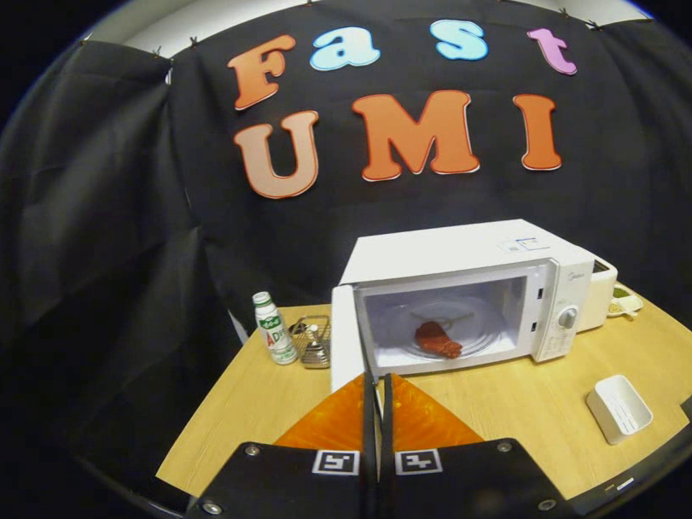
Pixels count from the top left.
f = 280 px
Operator: Estimate the camera's range to the wooden table at (503, 412).
Robot: approx. 0.334 m
Operator: Estimate the camera's range to the white appliance at (601, 294).
Robot: approx. 0.390 m
Operator: Estimate the camera's range to the green cap at (261, 300).
Robot: approx. 0.543 m
Operator: Estimate the camera's range to point (333, 104).
Robot: approx. 0.731 m
